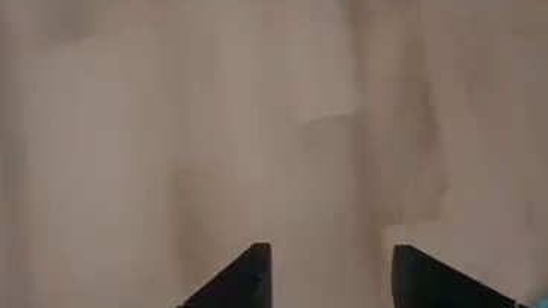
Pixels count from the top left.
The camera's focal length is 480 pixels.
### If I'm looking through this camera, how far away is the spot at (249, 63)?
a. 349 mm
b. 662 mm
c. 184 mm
a. 349 mm

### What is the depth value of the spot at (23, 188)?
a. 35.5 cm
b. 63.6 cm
a. 35.5 cm

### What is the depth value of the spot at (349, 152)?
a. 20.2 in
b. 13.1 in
b. 13.1 in

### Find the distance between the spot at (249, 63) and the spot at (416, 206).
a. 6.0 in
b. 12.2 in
a. 6.0 in

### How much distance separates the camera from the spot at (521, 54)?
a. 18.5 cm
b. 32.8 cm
b. 32.8 cm

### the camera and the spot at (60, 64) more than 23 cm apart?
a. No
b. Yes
b. Yes

